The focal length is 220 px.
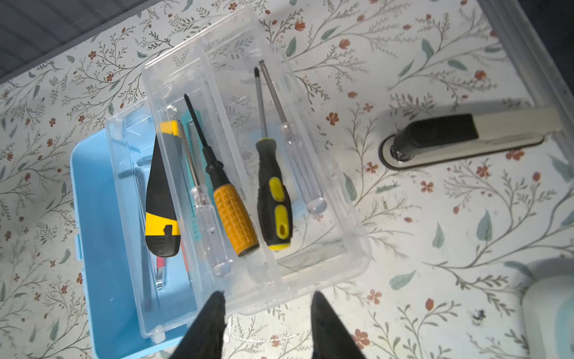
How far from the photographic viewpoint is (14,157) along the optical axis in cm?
39.6

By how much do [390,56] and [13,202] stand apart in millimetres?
691

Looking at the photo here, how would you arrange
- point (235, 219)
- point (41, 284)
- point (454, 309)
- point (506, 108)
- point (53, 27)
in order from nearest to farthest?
point (235, 219) → point (454, 309) → point (506, 108) → point (41, 284) → point (53, 27)

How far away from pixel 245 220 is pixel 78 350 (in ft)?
1.23

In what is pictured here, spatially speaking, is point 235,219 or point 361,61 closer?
point 235,219

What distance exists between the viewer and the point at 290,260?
28.2cm

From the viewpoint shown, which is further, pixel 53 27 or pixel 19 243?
pixel 53 27

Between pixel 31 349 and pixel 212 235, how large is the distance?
42.9 cm

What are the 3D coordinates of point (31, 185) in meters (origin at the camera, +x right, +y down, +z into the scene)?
(-0.486, 0.011, 0.377)

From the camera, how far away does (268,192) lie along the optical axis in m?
0.17

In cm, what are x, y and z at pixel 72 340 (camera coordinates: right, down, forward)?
(-32.8, 23.1, 31.0)

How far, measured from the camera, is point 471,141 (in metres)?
0.23

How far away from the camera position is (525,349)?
0.772ft

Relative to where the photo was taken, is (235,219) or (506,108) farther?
(506,108)

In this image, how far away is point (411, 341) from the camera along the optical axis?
0.818 ft

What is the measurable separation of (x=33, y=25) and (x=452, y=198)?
78.6 centimetres

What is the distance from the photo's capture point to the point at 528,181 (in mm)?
259

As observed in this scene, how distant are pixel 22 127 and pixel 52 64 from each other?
0.449 ft

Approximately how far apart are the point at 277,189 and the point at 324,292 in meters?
0.17

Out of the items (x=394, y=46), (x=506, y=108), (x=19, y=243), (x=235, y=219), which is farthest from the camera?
(x=19, y=243)

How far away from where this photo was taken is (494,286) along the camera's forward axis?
24.7 centimetres

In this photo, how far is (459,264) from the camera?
0.836ft

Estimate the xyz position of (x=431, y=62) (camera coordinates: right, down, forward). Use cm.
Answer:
(18.1, -13.9, 29.8)
